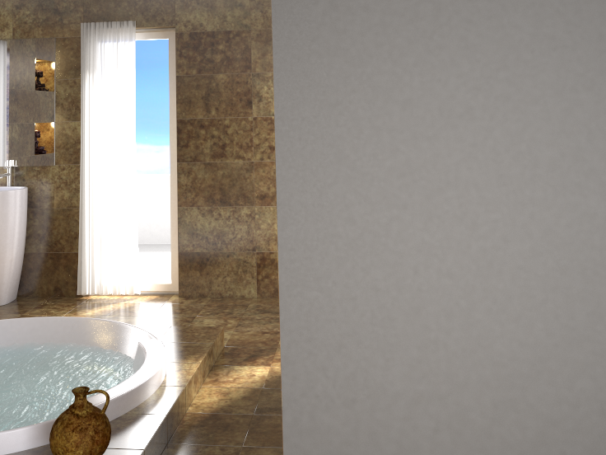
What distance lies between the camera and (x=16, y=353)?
442 cm

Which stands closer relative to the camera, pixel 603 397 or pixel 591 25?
pixel 591 25

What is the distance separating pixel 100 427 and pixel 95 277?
10.6 feet

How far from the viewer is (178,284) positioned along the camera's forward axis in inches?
240

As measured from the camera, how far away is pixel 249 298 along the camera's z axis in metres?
5.93

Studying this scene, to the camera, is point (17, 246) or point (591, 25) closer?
point (591, 25)

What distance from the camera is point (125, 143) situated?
19.1 ft

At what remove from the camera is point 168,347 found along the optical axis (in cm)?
435

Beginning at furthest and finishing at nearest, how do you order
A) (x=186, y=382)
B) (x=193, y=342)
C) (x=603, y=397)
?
(x=193, y=342) > (x=186, y=382) > (x=603, y=397)

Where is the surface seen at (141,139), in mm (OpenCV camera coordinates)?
(-4666, -2459, 20424)

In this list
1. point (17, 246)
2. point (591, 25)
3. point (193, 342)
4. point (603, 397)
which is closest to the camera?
point (591, 25)

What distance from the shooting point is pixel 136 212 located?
592cm

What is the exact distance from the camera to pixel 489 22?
183 centimetres

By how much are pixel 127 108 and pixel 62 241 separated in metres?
1.22

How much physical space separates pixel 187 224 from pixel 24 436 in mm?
2938

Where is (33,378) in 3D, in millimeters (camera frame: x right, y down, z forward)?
(-1430, 777, 4019)

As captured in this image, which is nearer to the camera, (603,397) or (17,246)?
(603,397)

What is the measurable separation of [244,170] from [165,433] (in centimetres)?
273

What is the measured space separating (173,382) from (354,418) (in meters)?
1.97

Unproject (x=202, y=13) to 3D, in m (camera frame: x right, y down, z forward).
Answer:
(-0.82, -1.72, 5.63)

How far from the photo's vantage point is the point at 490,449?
2.00m

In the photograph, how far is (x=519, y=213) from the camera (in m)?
1.90

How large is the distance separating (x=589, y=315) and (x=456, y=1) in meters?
0.86
